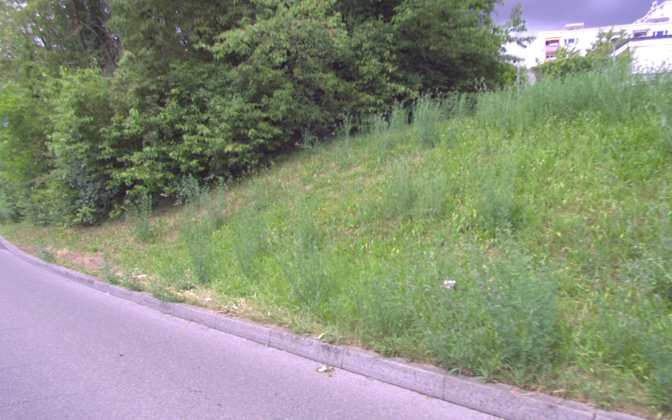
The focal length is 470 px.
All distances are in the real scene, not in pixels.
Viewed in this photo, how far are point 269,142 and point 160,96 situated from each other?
3.00 meters

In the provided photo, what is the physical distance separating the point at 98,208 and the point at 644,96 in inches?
474

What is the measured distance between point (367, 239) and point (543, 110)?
3872mm

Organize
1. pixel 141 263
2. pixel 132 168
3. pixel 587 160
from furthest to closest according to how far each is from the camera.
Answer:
1. pixel 132 168
2. pixel 141 263
3. pixel 587 160

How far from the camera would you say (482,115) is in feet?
30.1

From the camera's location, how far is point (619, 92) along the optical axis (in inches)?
252

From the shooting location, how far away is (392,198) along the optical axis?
7103 millimetres

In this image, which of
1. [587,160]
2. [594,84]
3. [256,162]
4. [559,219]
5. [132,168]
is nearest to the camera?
[559,219]

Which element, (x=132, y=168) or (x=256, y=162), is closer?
(x=256, y=162)

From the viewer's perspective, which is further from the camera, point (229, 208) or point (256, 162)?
point (256, 162)

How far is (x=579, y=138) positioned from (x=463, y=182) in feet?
5.45

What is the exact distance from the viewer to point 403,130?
398 inches

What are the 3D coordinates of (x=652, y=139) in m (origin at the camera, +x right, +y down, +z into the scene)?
(3.80, -0.83, 5.57)

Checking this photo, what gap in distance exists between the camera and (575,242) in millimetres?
4662

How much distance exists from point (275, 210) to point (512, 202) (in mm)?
4622

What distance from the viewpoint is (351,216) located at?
717 cm

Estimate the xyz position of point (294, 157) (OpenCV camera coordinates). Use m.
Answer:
(-0.96, -1.18, 11.02)

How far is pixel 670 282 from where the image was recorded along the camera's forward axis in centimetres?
366

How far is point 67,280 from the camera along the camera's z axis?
9.20m

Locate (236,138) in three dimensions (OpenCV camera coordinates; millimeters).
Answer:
(-2314, -1631, 11129)

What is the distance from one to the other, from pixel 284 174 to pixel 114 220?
5.08 meters

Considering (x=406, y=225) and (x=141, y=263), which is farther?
(x=141, y=263)

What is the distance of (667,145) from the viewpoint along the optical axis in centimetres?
526
